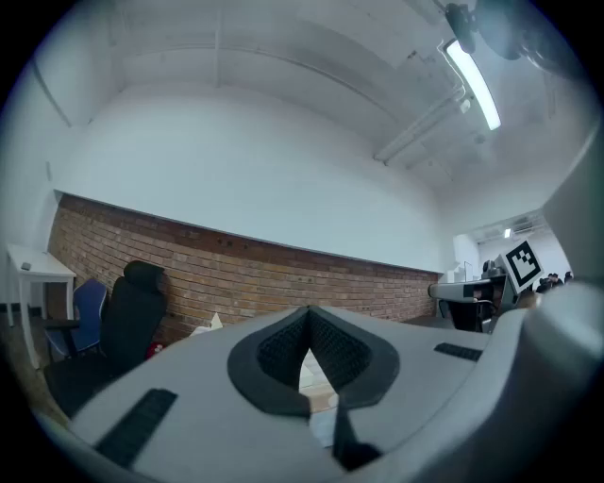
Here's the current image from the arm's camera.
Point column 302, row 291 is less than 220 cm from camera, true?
yes

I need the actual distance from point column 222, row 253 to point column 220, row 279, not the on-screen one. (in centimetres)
18.7 cm

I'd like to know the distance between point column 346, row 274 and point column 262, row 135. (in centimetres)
146.6 cm

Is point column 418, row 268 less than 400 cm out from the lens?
yes

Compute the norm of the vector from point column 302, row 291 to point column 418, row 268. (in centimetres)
152.2 cm

